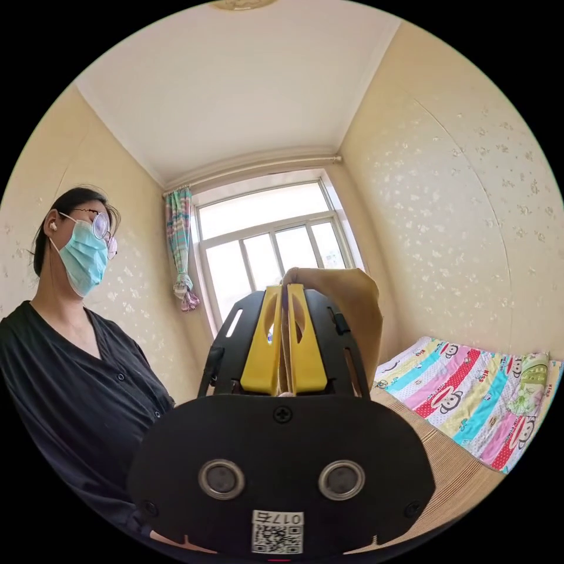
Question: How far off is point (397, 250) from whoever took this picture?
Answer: Roughly 5.1 ft.

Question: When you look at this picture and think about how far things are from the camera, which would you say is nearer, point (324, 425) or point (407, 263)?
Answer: Point (324, 425).

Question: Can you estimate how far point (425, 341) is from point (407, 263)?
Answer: Roughly 2.8 ft.

